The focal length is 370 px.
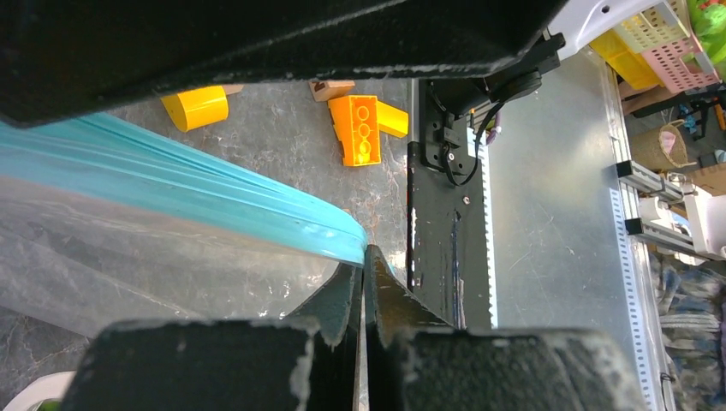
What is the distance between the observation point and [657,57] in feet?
2.37

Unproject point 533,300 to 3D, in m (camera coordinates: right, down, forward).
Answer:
(0.212, 0.120, 0.474)

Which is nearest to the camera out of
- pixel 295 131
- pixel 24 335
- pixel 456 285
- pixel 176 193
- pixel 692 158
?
pixel 176 193

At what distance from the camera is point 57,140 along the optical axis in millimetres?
94

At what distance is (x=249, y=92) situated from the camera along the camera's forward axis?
12.48 inches

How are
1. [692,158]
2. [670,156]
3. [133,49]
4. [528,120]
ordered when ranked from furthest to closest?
1. [692,158]
2. [670,156]
3. [528,120]
4. [133,49]

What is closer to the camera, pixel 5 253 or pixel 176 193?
pixel 176 193

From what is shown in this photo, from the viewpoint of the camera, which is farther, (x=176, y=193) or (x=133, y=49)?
(x=176, y=193)

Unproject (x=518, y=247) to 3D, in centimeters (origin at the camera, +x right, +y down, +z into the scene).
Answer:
(19.4, 5.2, 48.0)

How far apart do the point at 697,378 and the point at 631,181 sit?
1.475 ft

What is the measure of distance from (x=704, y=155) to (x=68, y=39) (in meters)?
3.46

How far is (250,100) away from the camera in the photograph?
0.32m

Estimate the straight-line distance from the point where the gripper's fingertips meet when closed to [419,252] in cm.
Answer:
24.4

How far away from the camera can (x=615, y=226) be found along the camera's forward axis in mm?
649

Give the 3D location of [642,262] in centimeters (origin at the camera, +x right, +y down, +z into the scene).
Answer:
(50.8, 10.4, 68.1)

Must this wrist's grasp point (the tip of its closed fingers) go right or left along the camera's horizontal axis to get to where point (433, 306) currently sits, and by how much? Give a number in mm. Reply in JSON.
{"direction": "right", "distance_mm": 68}

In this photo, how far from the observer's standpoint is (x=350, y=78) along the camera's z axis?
0.06 metres

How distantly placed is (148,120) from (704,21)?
89.6 centimetres

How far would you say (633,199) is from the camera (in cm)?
71.0

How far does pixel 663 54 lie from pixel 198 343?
3.128ft

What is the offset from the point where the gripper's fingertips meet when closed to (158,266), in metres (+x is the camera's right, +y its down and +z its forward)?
(-0.141, 0.022, 0.101)

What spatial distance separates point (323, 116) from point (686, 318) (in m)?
0.90

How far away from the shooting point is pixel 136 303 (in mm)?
240

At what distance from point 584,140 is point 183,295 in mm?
673

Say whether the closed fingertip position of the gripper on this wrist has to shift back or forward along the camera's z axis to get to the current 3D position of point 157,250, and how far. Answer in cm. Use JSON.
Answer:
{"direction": "forward", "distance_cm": 10.2}

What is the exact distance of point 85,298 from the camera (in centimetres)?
22.5
